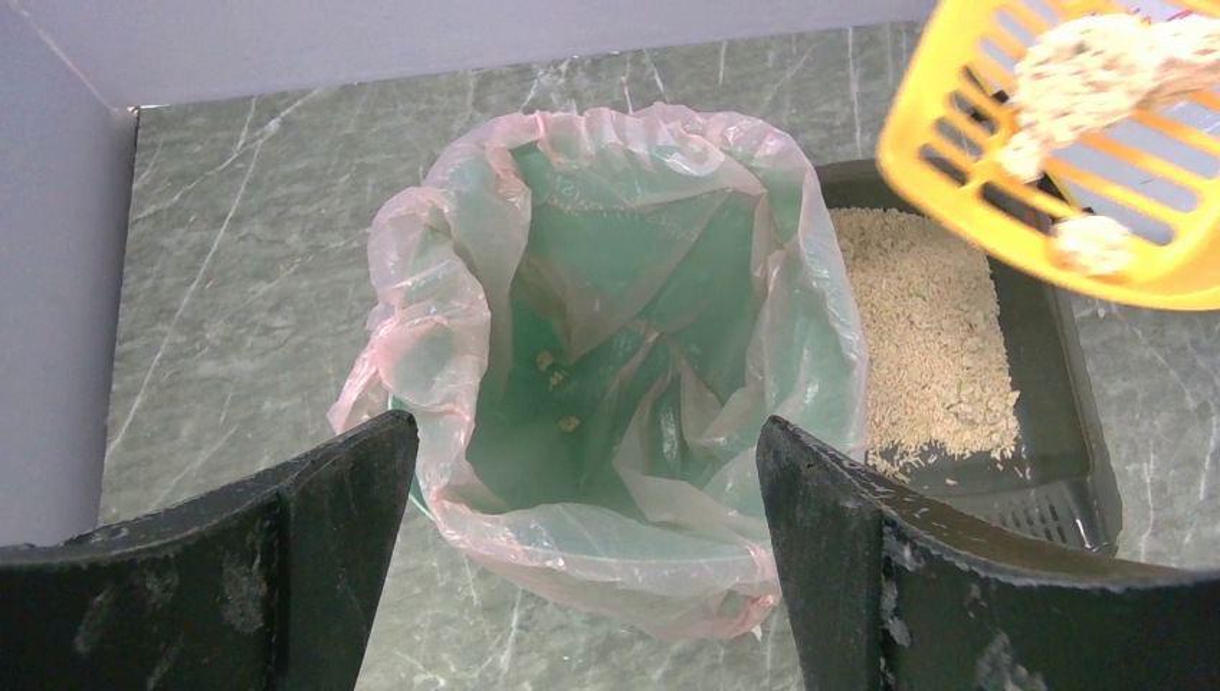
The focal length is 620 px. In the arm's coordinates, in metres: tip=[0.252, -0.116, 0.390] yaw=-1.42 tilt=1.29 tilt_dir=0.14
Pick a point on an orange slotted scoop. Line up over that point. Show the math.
Orange slotted scoop: at (1141, 166)
Where the gripper would land: (574, 508)
Offset right in the picture: about 0.155 m
Offset up in the picture: about 0.076 m
Picture right, in the arm's axes = (cos(yaw), sin(yaw)) = (cos(-1.42), sin(-1.42)) = (0.150, -0.989)
Picture up, in the arm's axes = (-sin(yaw), cos(yaw)) = (0.989, 0.150)
Move = offset right * picture right + offset up * picture up = 0.155 * (0.150, -0.989) + 0.076 * (0.989, 0.150) = (0.098, -0.142) m
New position = tip + move = (0.252, -0.116) + (0.098, -0.142) = (0.350, -0.258) m
Length of the move = sqrt(0.098^2 + (-0.142)^2) = 0.173 m
Lined up before the move (within 0.02 m)? 0.173 >= 0.02, so no
